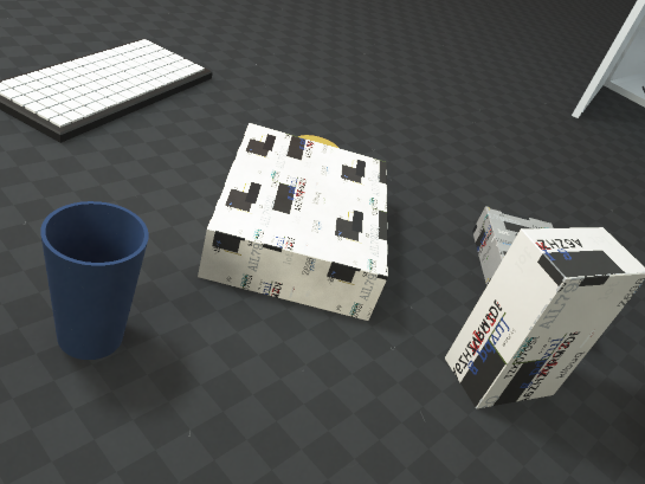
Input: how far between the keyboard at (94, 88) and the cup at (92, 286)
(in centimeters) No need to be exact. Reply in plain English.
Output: Straight line: 45cm.
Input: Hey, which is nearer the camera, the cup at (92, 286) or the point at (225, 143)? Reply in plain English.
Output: The cup at (92, 286) is nearer the lens.
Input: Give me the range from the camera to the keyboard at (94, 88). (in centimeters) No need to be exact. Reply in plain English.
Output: About 78cm from the camera.
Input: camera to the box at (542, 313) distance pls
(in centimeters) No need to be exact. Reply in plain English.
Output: The camera is 48cm from the box at (542, 313).
